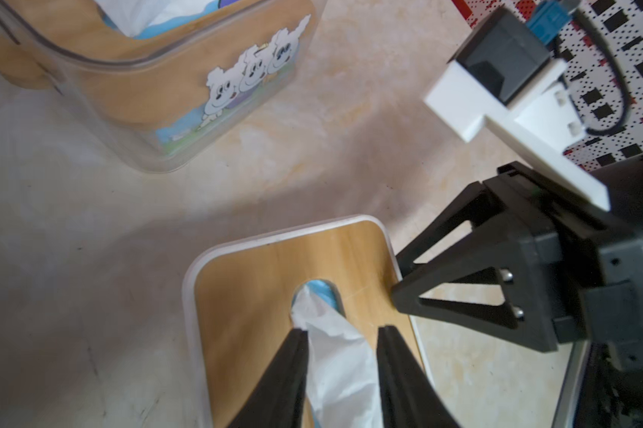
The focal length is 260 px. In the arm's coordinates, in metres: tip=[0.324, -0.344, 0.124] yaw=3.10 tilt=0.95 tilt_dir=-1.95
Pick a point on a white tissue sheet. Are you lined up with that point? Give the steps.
White tissue sheet: at (342, 378)
Spot straight below the gripper: (278, 329)
Offset right in the image: about 0.017 m
Offset up in the image: about -0.018 m
Image right, in the arm's axes = (cos(yaw), sin(yaw)) = (cos(3.10), sin(3.10)) = (-0.999, 0.042)
Image up, in the arm's axes = (-sin(yaw), cos(yaw)) = (-0.042, -0.999)
Move = offset right * image right + offset up * image up = 0.017 * (-0.999, 0.042) + (-0.018) * (-0.042, -0.999) = (-0.016, 0.019) m
Goal = tip + move = (0.324, -0.344) + (-0.016, 0.019) = (0.308, -0.325) m
Distance to move = sqrt((-0.016)^2 + 0.019^2) = 0.025 m
Lined up (within 0.02 m)? 0.025 >= 0.02, so no
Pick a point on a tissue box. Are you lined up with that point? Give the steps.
Tissue box: at (157, 92)
Spot straight below the gripper: (278, 329)
Offset right in the image: about -0.090 m
Offset up in the image: about 0.111 m
Image right, in the arm's axes = (cos(yaw), sin(yaw)) = (cos(3.10), sin(3.10)) = (-0.999, 0.042)
Image up, in the arm's axes = (-sin(yaw), cos(yaw)) = (-0.042, -0.999)
Move = offset right * image right + offset up * image up = -0.090 * (-0.999, 0.042) + 0.111 * (-0.042, -0.999) = (0.085, -0.115) m
Goal = tip + move = (0.324, -0.344) + (0.085, -0.115) = (0.409, -0.459) m
Distance to move = sqrt(0.085^2 + (-0.115)^2) = 0.143 m
Lined up (within 0.02 m)? 0.143 >= 0.02, so no
